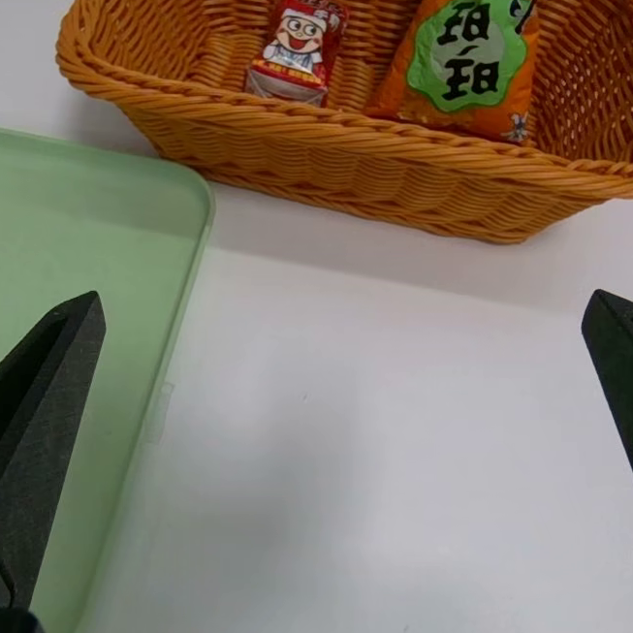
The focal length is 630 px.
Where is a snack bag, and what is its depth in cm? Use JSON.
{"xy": [457, 85], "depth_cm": 34.8}
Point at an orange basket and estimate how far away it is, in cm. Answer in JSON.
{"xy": [159, 42], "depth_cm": 37.1}
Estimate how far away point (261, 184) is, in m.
0.359
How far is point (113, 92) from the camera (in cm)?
27.9
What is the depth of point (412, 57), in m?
0.354
